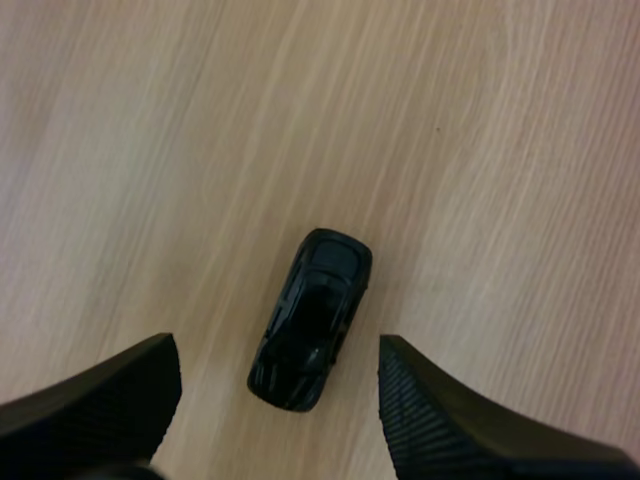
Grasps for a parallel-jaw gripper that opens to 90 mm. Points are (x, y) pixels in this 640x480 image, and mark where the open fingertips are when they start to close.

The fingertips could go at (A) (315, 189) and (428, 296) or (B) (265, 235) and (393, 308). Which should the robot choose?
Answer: B

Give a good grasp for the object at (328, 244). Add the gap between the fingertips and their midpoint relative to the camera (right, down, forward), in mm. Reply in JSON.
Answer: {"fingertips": [[249, 292], [372, 340]], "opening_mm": 51, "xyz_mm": [-4, 28, 151]}

